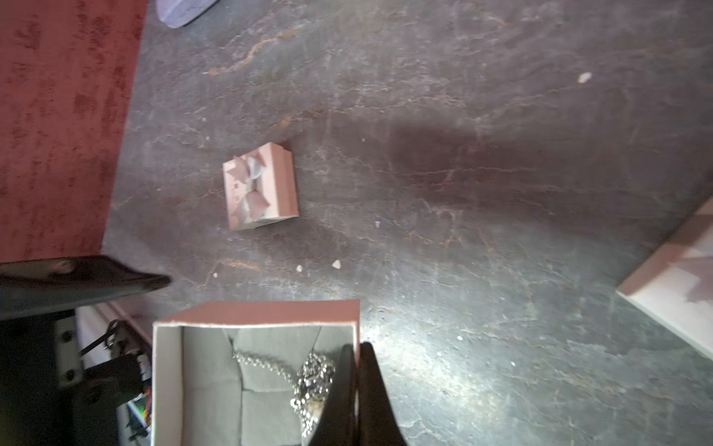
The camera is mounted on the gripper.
| measured distance the surface at column 377, row 133 to the surface at column 468, row 383 (cm) | 21.6 |
| measured distance the surface at column 183, row 375 to the surface at column 233, row 177 (cm) | 21.3 |
| measured distance the surface at column 96, row 22 to the surface at column 580, row 372 (cm) | 81.9 |
| farther of the surface at column 468, row 383 and the surface at column 580, row 372 | surface at column 468, row 383 |
